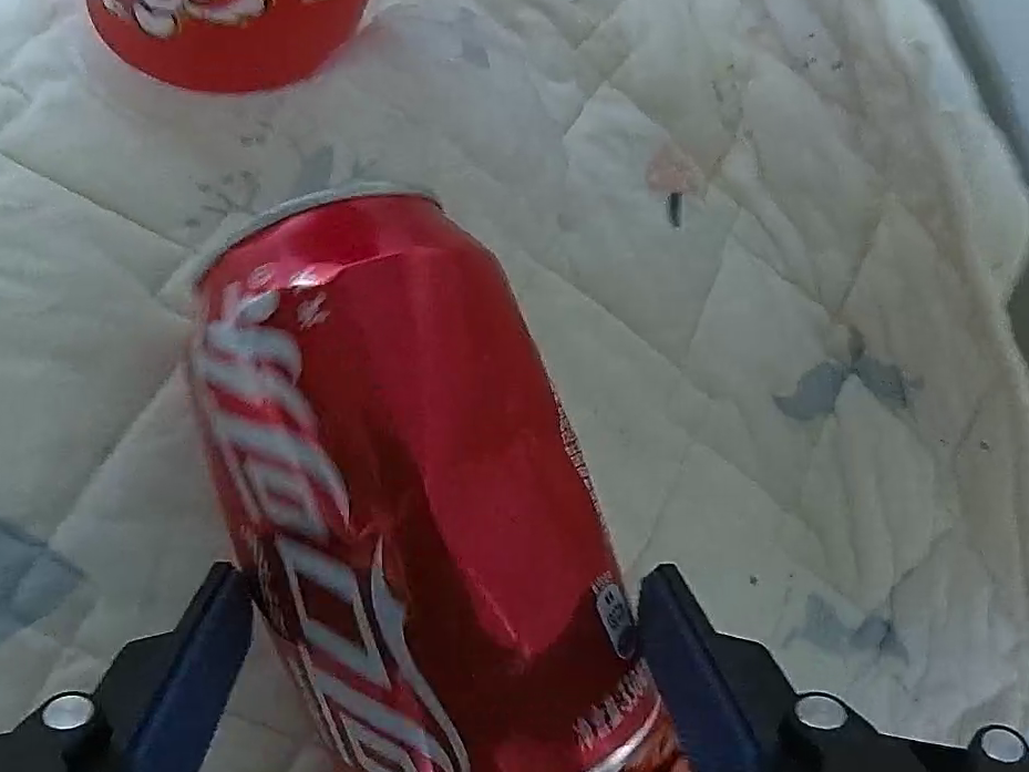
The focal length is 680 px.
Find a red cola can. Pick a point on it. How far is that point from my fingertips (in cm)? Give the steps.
Where the fingertips would meet: pixel (445, 576), depth ≈ 13.1 cm
Red cola can: pixel (418, 534), depth ≈ 10.3 cm
Ahead = object depth - fingertip depth = 10.3 - 13.1 = -2.8 cm
Right of the fingertips ≈ -0.4 cm
Down from the fingertips ≈ -1.4 cm
Distance = √(ahead² + right² + down²) = √((-2.8)² + (-0.4)² + (-1.4)²) = 3.2 cm
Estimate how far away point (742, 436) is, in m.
0.22
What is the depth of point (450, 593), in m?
0.10
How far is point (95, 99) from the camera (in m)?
0.14
